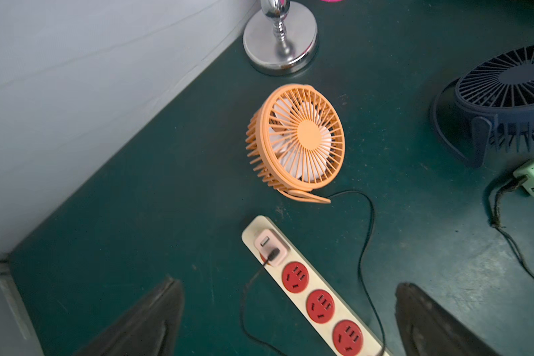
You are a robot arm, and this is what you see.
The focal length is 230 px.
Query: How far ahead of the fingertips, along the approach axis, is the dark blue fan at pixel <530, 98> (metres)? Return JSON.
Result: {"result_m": 0.186}
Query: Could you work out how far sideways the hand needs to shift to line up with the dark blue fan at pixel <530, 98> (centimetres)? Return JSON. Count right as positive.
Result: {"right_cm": 26.1}
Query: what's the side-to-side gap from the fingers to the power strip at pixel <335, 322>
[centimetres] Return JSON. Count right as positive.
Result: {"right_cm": 5.8}
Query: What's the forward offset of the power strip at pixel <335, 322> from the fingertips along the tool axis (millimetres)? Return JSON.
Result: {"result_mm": 105}
